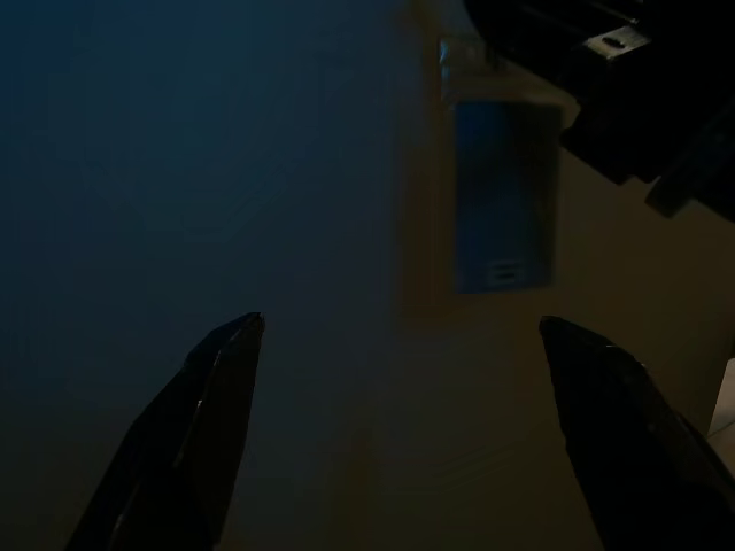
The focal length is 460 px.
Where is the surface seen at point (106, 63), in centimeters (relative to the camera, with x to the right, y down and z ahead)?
(-10.8, -8.8, 18.7)

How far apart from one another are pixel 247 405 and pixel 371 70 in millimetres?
194

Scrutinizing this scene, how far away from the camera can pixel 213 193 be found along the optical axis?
0.219 m

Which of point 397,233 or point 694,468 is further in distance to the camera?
point 397,233

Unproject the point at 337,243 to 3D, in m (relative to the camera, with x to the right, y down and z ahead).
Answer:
(-0.017, -0.018, 0.254)

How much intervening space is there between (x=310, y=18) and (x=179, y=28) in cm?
6.0

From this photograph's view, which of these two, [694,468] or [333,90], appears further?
[333,90]

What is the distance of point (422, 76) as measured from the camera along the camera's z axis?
24.9 centimetres

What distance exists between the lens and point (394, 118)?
24.9 cm

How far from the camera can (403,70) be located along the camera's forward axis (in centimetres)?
24.4

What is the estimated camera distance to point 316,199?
242 mm

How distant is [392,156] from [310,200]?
2.07 inches

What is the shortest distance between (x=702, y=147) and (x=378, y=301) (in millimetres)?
186

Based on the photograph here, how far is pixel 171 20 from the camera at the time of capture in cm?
19.4

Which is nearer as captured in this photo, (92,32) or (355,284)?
(92,32)

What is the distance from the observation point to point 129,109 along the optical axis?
195 millimetres

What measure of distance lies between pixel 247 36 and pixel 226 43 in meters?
0.010

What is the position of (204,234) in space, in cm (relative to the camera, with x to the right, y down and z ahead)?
(-7.9, -2.0, 22.2)

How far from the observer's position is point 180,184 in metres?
0.211

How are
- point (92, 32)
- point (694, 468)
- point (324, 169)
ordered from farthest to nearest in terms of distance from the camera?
point (324, 169), point (92, 32), point (694, 468)

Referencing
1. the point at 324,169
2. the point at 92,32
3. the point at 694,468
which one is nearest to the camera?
the point at 694,468

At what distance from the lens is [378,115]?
0.245m
